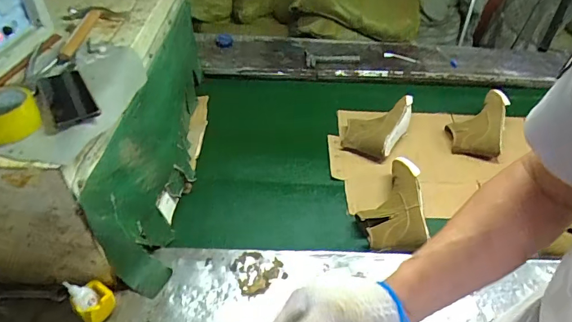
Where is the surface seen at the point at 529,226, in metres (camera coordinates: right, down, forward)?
(0.253, 0.068, 0.434)

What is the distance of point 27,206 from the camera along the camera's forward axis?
0.681 m

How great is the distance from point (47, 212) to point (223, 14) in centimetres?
192.3

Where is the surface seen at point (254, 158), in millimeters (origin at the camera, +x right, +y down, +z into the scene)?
(-92, -8, 1204)

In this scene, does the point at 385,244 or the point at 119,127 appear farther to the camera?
the point at 385,244

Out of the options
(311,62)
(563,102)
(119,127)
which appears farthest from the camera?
(311,62)

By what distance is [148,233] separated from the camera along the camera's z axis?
924 millimetres

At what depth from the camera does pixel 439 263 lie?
420mm

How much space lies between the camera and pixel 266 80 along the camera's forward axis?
4.838 ft

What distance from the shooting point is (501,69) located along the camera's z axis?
149.7cm

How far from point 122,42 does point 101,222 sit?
0.416m

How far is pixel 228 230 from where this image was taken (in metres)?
1.074

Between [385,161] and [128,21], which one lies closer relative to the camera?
[128,21]

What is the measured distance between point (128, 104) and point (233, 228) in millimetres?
408

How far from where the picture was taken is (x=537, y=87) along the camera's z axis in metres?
1.471

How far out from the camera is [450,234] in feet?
1.432

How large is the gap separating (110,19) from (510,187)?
939 mm

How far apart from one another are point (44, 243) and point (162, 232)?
26.8 centimetres

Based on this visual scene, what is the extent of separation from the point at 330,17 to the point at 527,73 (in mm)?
943

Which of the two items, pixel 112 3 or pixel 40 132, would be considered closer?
pixel 40 132

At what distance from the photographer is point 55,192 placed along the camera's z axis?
66.6 centimetres

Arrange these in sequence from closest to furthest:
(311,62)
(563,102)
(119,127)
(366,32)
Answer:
(563,102) < (119,127) < (311,62) < (366,32)

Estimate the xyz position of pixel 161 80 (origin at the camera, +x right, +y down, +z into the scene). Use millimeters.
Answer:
(-304, -196, 1017)
